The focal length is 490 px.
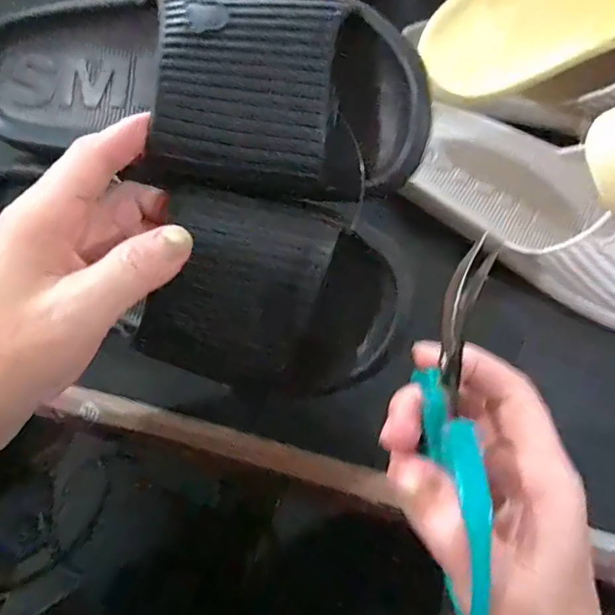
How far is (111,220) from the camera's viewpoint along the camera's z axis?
0.22 metres

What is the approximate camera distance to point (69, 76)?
271 mm

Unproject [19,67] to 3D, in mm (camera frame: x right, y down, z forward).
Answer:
(-179, -150, 275)

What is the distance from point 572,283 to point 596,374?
0.378ft

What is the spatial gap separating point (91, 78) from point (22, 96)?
0.170 feet

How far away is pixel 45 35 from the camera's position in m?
0.27

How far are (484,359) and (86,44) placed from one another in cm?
27.3

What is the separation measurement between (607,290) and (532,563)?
19.0 centimetres

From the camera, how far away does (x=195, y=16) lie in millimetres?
211

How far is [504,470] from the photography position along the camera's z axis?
22.2 cm

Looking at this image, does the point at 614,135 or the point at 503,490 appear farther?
the point at 614,135

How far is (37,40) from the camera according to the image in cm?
26.9

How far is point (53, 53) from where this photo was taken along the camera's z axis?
0.27 meters

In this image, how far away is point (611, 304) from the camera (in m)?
0.32

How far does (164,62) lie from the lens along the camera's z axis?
0.20 m

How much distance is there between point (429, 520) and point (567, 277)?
7.81 inches

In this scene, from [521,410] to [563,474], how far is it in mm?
27

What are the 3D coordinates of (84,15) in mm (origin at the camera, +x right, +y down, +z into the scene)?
(-130, -171, 256)

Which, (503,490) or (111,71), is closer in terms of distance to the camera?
(503,490)

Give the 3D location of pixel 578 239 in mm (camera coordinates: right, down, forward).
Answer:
(164, -45, 306)
